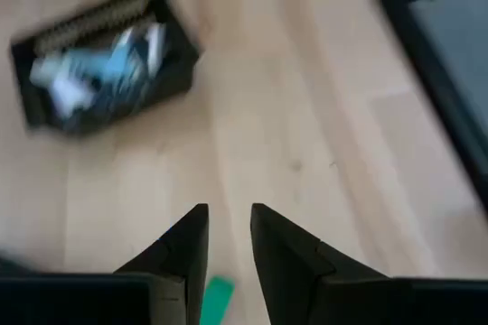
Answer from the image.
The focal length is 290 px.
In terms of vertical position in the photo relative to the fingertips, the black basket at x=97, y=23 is further up.
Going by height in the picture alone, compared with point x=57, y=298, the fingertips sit higher.
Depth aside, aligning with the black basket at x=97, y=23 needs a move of 0.114 meters to the left and 0.089 meters up.
